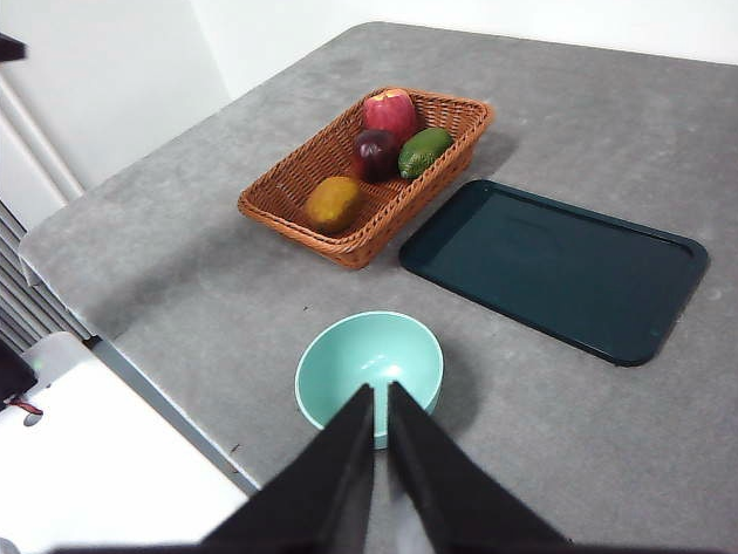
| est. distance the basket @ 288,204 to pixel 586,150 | 0.369 m. |
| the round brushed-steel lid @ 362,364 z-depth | Not in frame. |
